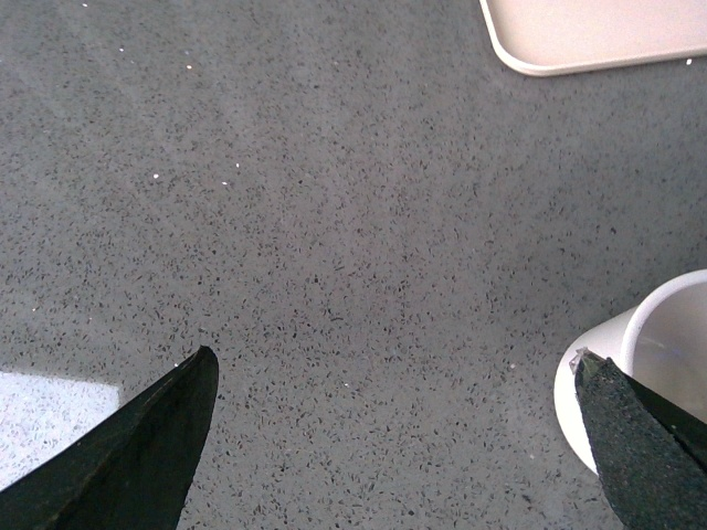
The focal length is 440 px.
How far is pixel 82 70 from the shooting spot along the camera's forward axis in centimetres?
34.9

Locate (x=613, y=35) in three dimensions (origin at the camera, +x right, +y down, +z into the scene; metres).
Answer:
(0.190, -0.172, 0.318)

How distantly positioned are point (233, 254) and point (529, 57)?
0.25m

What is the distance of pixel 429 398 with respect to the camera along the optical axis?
238 mm

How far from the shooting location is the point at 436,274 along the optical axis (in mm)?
261

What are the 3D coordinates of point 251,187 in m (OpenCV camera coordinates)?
(-0.067, -0.056, 0.292)

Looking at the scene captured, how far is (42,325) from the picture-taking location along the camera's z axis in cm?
26.8

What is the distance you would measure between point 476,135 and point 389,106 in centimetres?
6.4

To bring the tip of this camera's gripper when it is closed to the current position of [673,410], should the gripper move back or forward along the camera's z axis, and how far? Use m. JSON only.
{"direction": "back", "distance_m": 0.023}

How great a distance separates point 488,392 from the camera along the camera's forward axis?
238 mm

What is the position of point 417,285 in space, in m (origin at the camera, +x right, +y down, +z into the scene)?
(0.038, 0.008, 0.259)

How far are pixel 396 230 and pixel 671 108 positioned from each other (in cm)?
20.6

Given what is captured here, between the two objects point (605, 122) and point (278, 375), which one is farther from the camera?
point (605, 122)

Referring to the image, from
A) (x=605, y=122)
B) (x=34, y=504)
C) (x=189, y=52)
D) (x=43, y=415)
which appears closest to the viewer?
(x=34, y=504)

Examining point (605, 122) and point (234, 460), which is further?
point (605, 122)

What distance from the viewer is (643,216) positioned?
0.872 ft

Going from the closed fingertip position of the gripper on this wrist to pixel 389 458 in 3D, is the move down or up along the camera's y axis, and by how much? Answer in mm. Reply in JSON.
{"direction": "down", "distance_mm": 76}

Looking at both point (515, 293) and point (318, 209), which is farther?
point (318, 209)

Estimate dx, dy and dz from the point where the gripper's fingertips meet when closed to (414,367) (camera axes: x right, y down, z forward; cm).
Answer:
(2.6, 3.1, 14.3)

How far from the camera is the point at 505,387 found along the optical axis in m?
0.24

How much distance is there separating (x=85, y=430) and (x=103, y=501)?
0.22 meters

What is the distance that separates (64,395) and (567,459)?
0.28 metres

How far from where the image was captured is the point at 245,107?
1.046ft

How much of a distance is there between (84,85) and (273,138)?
167mm

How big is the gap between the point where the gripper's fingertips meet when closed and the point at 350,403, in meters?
0.15

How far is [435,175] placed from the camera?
285mm

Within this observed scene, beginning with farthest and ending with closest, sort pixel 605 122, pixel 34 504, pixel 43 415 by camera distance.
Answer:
pixel 605 122 → pixel 43 415 → pixel 34 504
